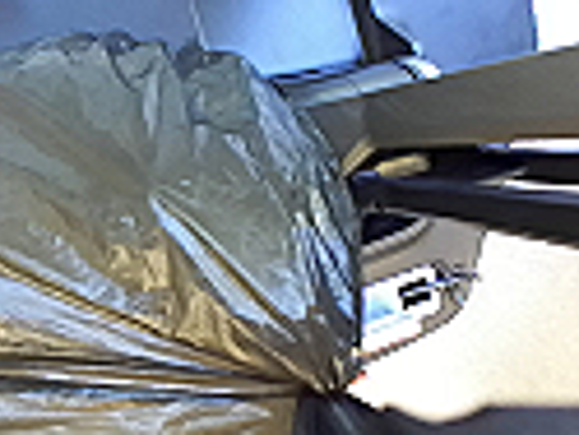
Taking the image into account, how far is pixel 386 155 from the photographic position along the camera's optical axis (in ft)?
0.852

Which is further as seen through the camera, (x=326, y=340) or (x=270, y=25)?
(x=270, y=25)

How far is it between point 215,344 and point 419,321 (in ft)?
1.395

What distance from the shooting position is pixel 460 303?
0.533 metres

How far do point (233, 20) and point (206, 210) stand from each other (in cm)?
37.4

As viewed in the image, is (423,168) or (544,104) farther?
(423,168)

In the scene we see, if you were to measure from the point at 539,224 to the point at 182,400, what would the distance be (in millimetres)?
155

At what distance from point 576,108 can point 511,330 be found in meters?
1.315

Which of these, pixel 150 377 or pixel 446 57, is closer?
pixel 150 377

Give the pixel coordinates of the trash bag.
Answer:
(141,219)

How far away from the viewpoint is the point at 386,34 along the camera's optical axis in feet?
1.560

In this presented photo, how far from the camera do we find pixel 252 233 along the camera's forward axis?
136 millimetres

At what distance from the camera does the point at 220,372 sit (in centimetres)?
12.4

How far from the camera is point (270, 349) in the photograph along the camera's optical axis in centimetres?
12.6

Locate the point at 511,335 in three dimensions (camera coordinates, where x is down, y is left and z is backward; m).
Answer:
(0.344, -0.641, -1.287)

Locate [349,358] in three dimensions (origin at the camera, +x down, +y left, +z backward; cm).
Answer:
(4.6, -1.9, -13.9)

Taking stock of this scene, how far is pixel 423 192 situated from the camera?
23.6 cm

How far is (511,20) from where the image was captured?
1.788 feet
